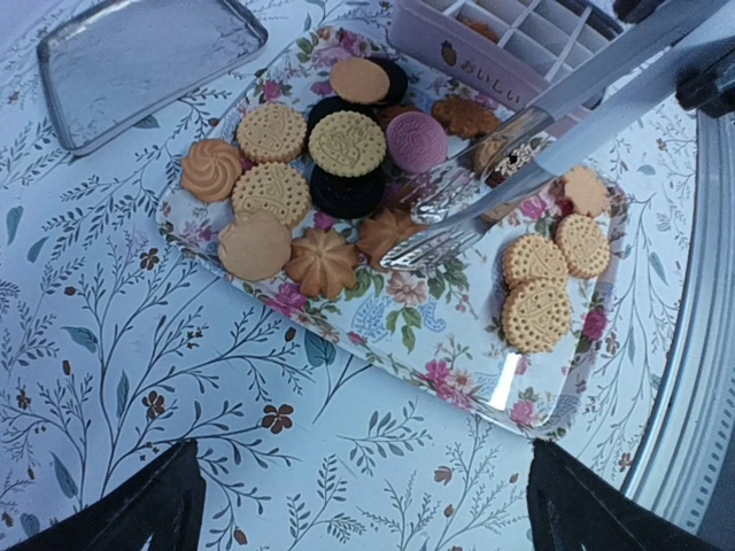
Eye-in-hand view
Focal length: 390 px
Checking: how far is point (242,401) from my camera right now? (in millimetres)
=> The depth is 209 millimetres.
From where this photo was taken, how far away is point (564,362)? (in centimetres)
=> Roughly 23.7 centimetres.
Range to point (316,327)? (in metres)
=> About 0.209 metres from the camera.
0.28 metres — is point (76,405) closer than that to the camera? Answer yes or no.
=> yes
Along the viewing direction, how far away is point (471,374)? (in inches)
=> Close to 8.9 inches.
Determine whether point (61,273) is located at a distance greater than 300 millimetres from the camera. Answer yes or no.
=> no
